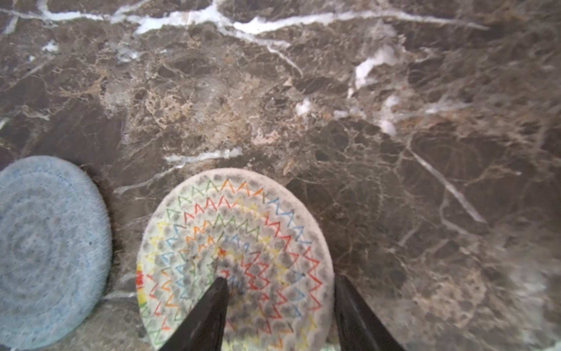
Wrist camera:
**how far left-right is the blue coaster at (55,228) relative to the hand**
5 inches to the left

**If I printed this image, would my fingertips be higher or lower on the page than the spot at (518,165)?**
Lower

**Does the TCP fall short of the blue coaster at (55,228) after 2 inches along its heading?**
Nope

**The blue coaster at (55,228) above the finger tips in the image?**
Yep

